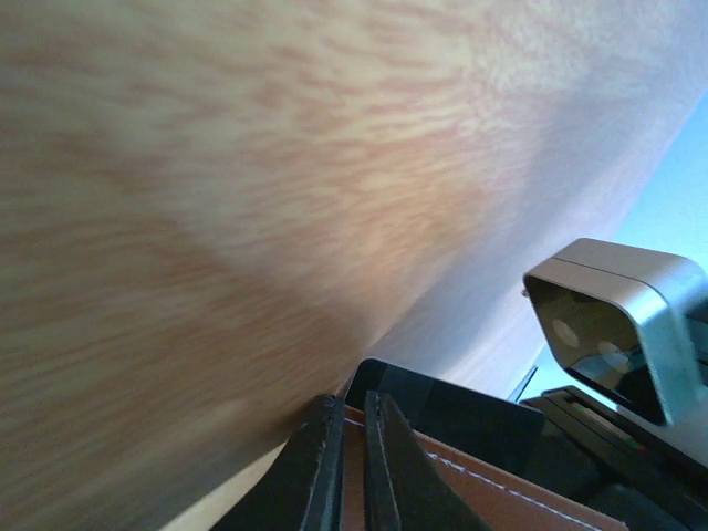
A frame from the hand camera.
Operator: The spot at (521, 220) is it farther from camera than the spot at (449, 120)?
Robot: Yep.
Operator: Distance of the spot at (443, 282) from camera < 220 mm?
Robot: Yep.
Operator: Relative to the camera, is the spot at (387, 221) nearer than the spot at (346, 389)?
Robot: Yep.
Operator: which is deeper the spot at (528, 41) or the spot at (482, 205)
Robot: The spot at (482, 205).
Operator: How far are the spot at (387, 221) and the spot at (482, 205) from each other (millimetres)?
Robot: Approximately 43 mm.
Operator: Please estimate how far the spot at (443, 282) lies from the spot at (528, 41). Give it in millimetres.
Robot: Approximately 60 mm.
